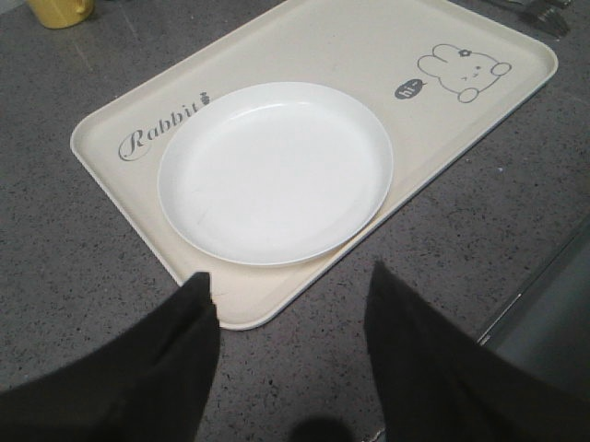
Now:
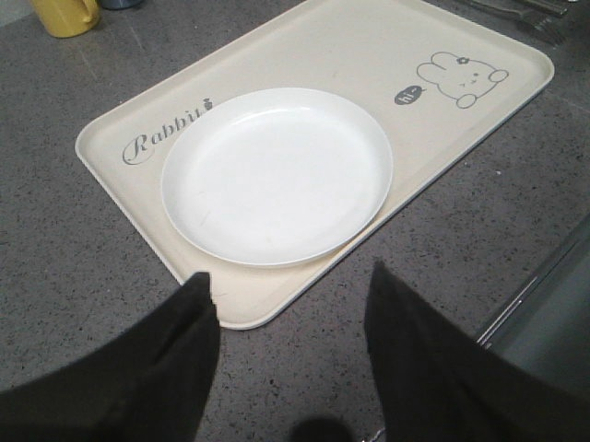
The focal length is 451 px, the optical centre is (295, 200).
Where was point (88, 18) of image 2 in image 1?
[82, 9]
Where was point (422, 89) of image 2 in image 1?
[423, 83]
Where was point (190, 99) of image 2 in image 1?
[186, 93]
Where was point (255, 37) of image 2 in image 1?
[253, 28]
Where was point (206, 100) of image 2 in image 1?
[204, 94]
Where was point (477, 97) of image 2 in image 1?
[479, 91]
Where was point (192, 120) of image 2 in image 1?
[189, 115]
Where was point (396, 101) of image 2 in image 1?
[397, 95]
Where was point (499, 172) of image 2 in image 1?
[501, 169]
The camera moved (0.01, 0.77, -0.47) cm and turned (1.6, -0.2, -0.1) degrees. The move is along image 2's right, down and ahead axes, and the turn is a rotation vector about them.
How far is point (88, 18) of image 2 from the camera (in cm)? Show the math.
Match in image 1: (82, 9)
Lens distortion: small
With the camera's turn undone = (82, 9) rotated by (-1.6, 0.2, 0.1) degrees = (87, 24)
Parallax in y = 24 - 18 = 6 px, too small to triangulate
Estimated depth ~ 53.2 cm
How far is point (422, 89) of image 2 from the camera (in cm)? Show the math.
Match in image 1: (423, 83)
Lens distortion: small
With the camera's turn undone = (423, 83) rotated by (-1.6, 0.2, 0.1) degrees = (424, 96)
Parallax in y = 96 - 89 = 7 px, too small to triangulate
Estimated depth ~ 41.7 cm
